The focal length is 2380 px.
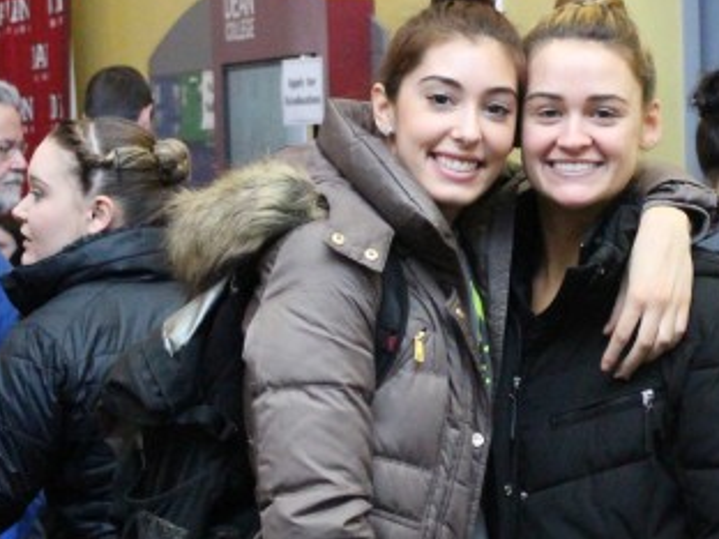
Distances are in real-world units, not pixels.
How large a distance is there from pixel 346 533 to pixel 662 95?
4.50m

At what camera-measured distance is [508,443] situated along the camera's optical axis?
9.55 feet

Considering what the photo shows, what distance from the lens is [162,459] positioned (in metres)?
2.95

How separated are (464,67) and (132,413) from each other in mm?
579

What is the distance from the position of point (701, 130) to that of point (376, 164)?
1.61 meters

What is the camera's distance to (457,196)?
112 inches

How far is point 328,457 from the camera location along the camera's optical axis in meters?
2.68

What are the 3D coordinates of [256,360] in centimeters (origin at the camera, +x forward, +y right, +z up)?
(274, -12, -10)

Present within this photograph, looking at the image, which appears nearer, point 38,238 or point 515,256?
point 515,256

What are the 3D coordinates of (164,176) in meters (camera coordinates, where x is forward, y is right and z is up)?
(4.39, -0.36, 0.17)

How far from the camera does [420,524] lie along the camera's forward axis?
109 inches

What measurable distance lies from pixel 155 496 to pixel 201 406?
15 centimetres

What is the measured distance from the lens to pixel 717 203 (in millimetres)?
3003

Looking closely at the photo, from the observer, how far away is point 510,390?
9.63 ft

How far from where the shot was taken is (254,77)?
925 cm

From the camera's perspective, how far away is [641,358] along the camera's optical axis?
9.36ft

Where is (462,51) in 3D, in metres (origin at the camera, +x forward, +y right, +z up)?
(2.85, 0.12, 0.26)

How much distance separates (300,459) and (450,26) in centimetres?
57

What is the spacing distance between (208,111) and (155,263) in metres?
5.92
